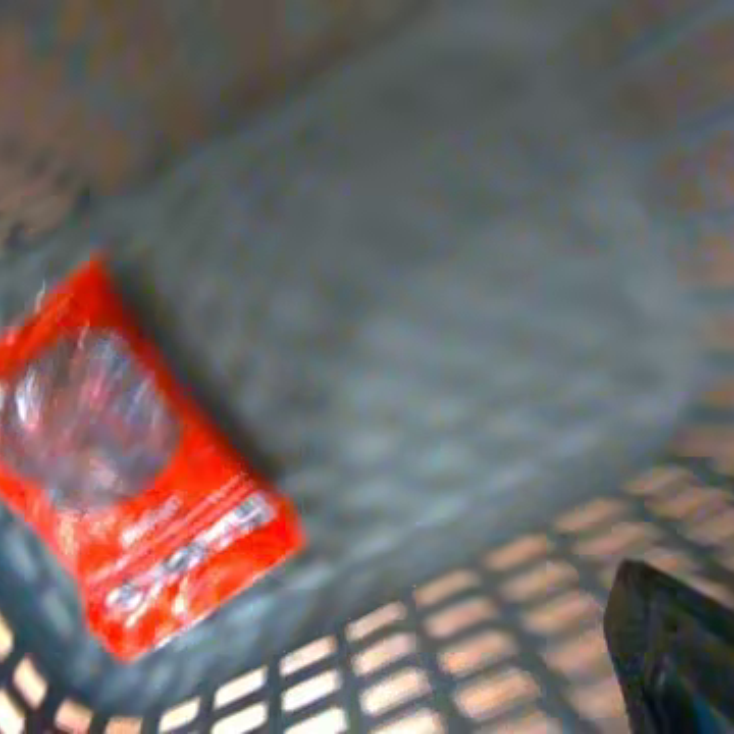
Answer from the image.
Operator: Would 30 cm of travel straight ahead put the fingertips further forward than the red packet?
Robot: yep
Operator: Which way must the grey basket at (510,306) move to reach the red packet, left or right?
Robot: left
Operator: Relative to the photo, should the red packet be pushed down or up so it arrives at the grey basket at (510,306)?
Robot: up
